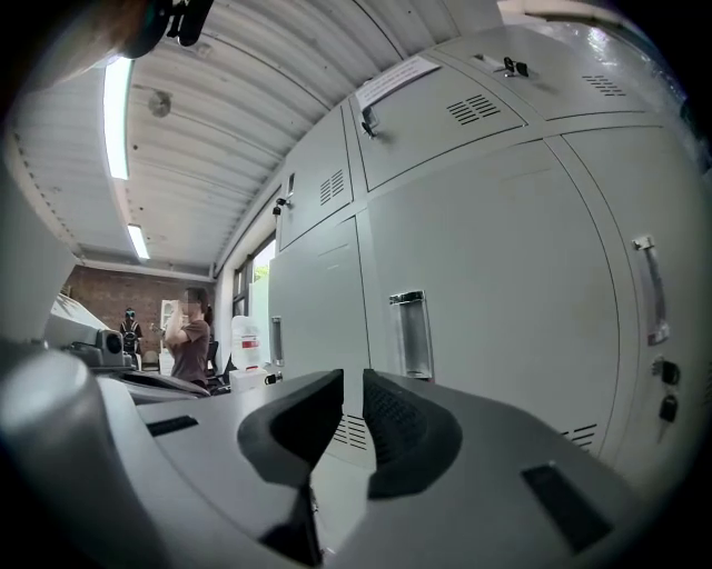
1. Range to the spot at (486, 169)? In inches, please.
5.6in
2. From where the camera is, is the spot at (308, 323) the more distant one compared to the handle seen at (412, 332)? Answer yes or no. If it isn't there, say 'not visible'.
Yes
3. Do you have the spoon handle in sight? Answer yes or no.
No
